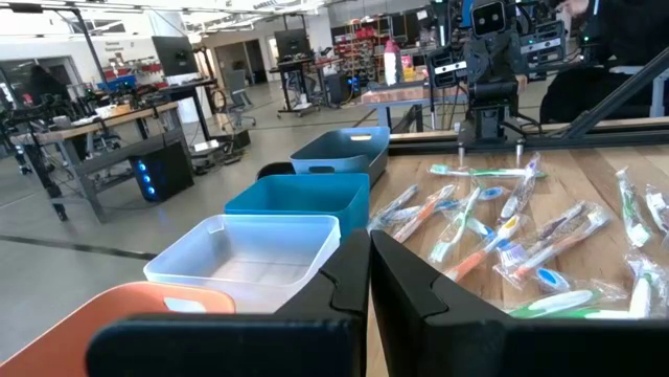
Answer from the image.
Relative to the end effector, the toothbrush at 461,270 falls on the right.
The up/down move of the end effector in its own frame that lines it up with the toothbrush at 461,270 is 14.8 cm down.
